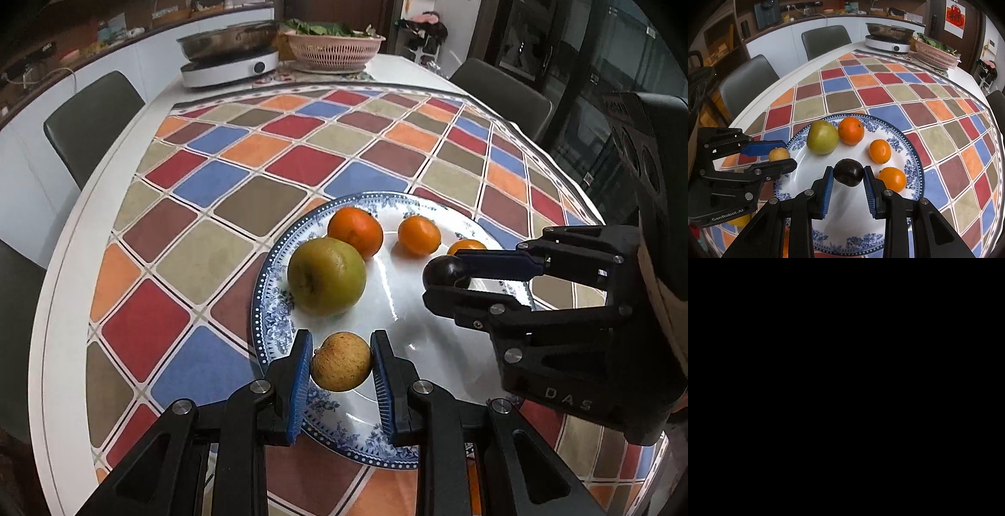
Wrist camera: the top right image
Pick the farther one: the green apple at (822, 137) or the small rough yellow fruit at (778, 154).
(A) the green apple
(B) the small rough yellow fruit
A
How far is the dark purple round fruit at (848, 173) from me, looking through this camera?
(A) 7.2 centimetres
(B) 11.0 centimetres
B
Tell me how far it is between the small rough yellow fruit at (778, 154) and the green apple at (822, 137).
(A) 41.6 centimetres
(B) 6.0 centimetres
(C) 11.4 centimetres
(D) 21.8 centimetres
B
